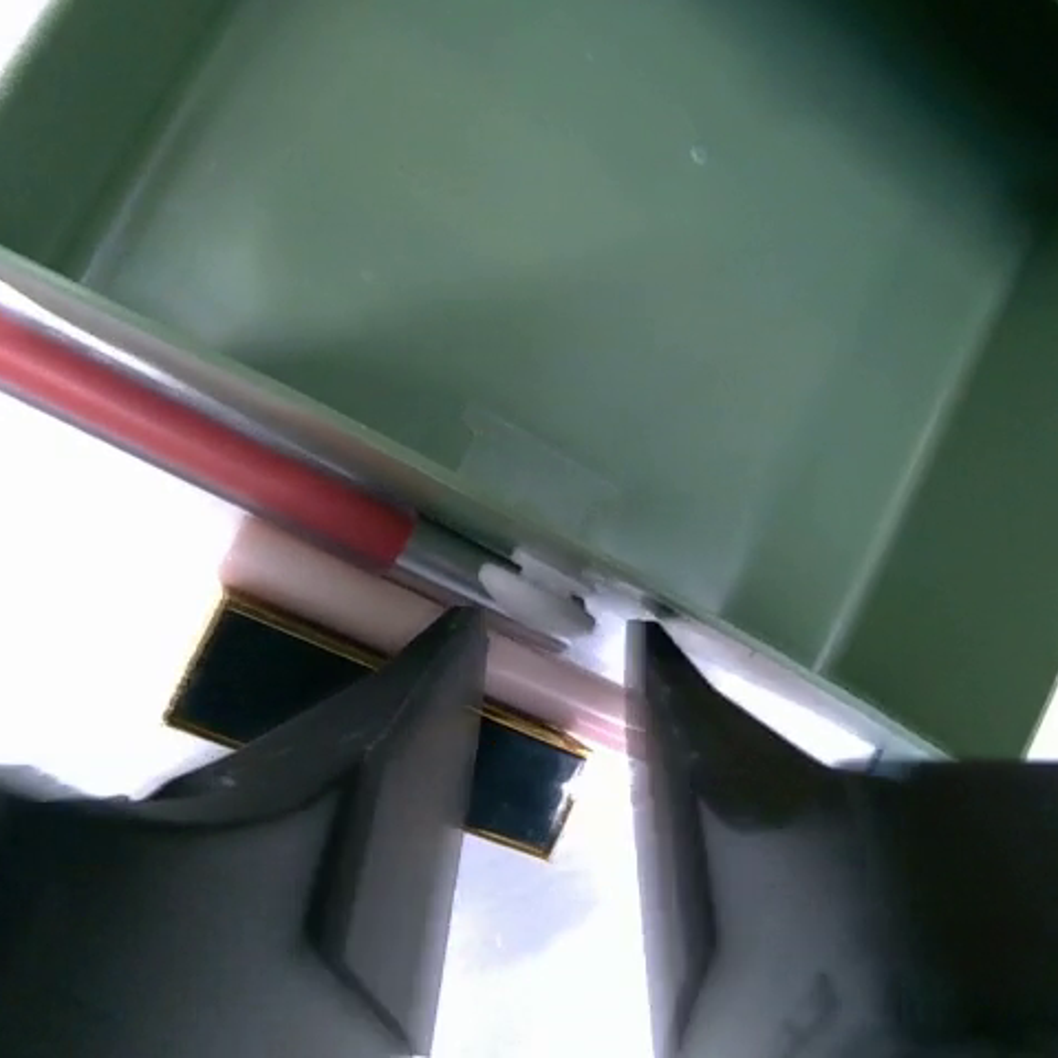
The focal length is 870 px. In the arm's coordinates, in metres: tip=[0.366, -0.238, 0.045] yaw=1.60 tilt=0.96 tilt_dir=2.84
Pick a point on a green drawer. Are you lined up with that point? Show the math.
Green drawer: pixel (787, 307)
Spot straight below the gripper: (535, 630)
Gap right in the image: about 0.068 m
Gap up in the image: about 0.070 m
Image right, in the arm's axes = (cos(yaw), sin(yaw)) = (cos(1.60), sin(1.60)) = (-0.029, 1.000)
Image up, in the arm's axes = (-sin(yaw), cos(yaw)) = (-1.000, -0.029)
Move = gap right * image right + gap up * image up = 0.068 * (-0.029, 1.000) + 0.070 * (-1.000, -0.029) = (-0.072, 0.066) m
New position = tip + move = (0.366, -0.238) + (-0.072, 0.066) = (0.294, -0.172) m
Distance to move = sqrt((-0.072)^2 + 0.066^2) = 0.098 m
Lined up (within 0.02 m)? 0.098 >= 0.02, so no
